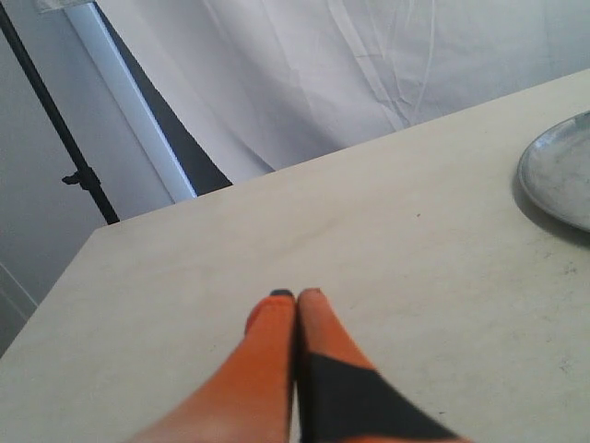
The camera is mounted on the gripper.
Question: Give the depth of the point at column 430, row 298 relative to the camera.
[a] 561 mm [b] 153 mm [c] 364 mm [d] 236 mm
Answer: c

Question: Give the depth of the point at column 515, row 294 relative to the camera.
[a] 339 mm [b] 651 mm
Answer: a

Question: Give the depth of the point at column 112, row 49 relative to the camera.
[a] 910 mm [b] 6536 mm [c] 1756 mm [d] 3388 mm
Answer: a

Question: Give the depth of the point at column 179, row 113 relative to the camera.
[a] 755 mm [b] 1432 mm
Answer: a

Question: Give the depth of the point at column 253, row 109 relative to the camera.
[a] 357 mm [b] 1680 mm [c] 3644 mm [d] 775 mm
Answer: d

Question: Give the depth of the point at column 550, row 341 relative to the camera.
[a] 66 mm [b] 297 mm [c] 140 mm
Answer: b

